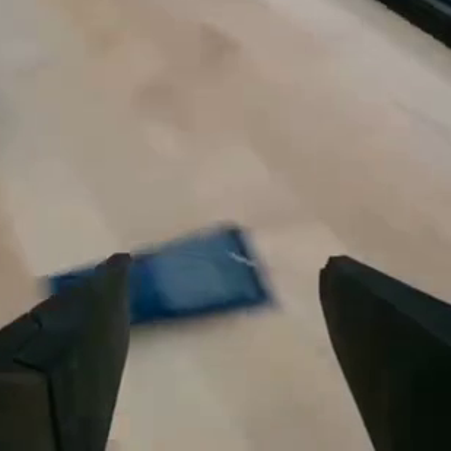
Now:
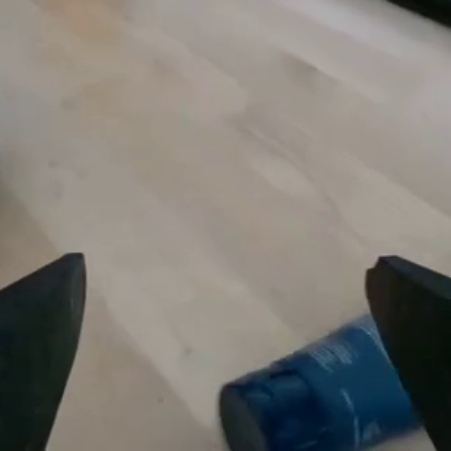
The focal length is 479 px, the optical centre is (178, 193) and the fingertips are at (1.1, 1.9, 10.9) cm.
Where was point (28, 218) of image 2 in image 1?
out of view
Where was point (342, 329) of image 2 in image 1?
[161, 244]
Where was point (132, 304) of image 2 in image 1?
[28, 224]
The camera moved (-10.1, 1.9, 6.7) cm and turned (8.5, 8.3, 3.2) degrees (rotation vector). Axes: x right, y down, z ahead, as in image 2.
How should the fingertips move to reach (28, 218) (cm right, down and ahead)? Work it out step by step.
In image 1: out of view, so can't triangulate
Depth by eye ≈ 20.2 cm
Right of the camera = (x - centre x) × depth / focal length = (28 - 178) × 20.2 / 479 = -6.3 cm
Down from the camera = (y - centre y) × depth / focal length = (218 - 193) × 20.2 / 479 = 1.1 cm
Offset = (right, down, depth) - fingertips = (-6.3, 1.1, 20.2) - (1.1, 1.9, 10.9) = (-7.4, -0.8, 9.3) cm
Would the fingertips close on that exact spot? no
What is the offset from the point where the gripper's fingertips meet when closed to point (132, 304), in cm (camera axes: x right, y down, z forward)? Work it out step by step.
In image 1: (28, 224)
Lens distortion: small
Corrected for the turn = (28, 224) rotated by (-8.5, -8.3, -3.2) degrees = (-53, 312)
Shift in x = -53 - 132 = -185 px
Pixels from centre = -53 - 178 = -231 px
Depth = (focal length × move right - pixels from centre × move ahead) / shift = (479 × (-10.1) - (-231) × 6.7) / (-185) = (-4837.9 - (-1547.7)) / (-185) = -3290.2 / (-185) = 17.8 cm
Right of the camera = (x - centre x) × depth / focal length = (132 - 178) × 17.8 / 479 = -1.7 cm
Down from the camera = (y - centre y) × depth / focal length = (304 - 193) × 17.8 / 479 = 4.1 cm
Offset = (right, down, depth) - fingertips = (-1.7, 4.1, 17.8) - (1.1, 1.9, 10.9) = (-2.8, 2.2, 6.9) cm
Would the fingertips close on that exact spot? no
